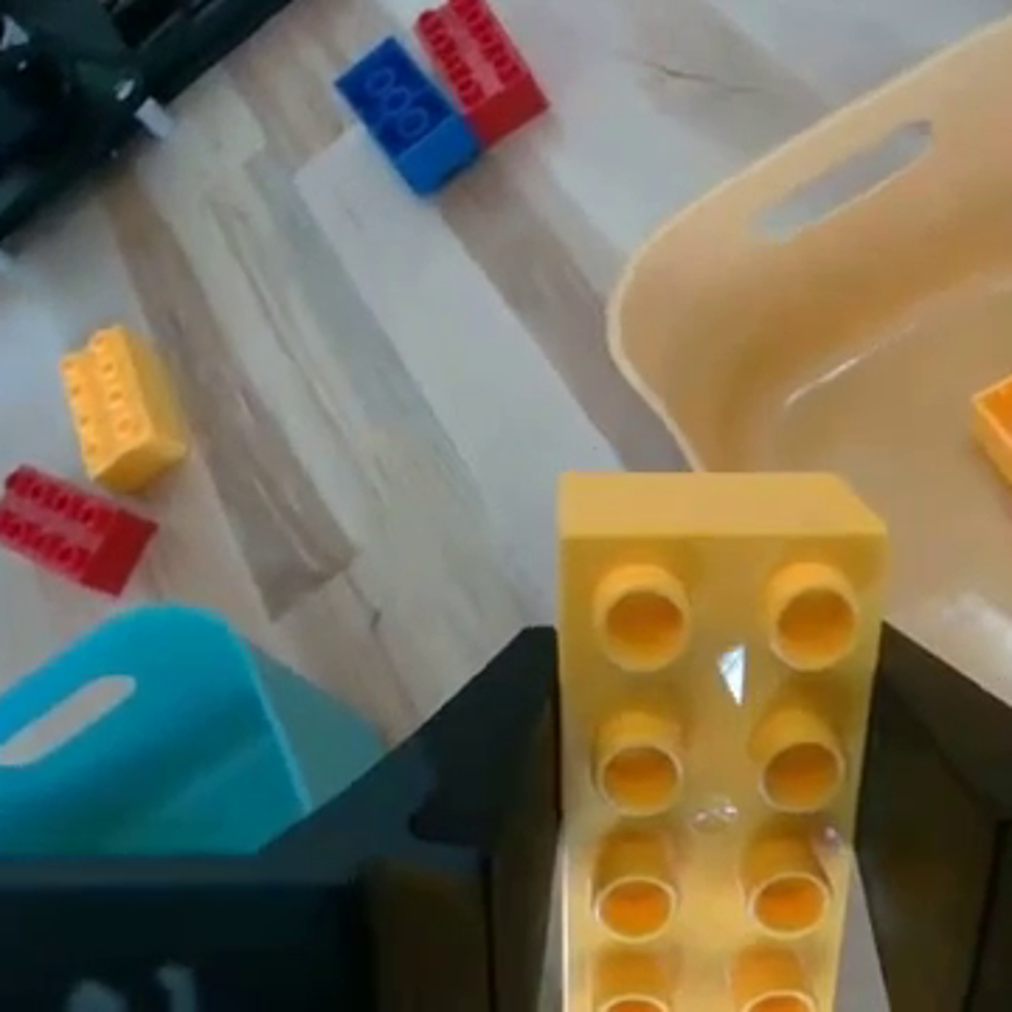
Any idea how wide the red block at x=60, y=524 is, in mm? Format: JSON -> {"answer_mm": 30}
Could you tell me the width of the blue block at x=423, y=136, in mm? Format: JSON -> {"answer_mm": 31}
